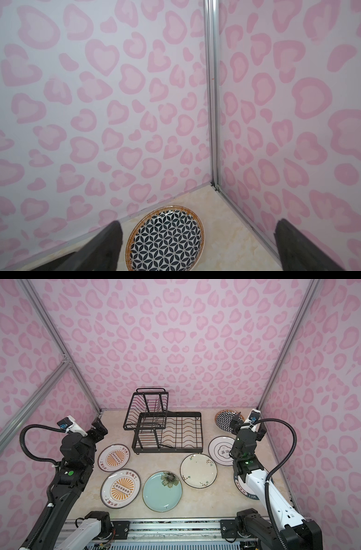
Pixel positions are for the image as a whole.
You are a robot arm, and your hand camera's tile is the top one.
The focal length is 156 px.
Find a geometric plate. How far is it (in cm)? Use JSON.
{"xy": [165, 239], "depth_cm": 43.0}
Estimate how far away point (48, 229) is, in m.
0.445
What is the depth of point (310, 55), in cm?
27.3
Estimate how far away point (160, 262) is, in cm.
38.4
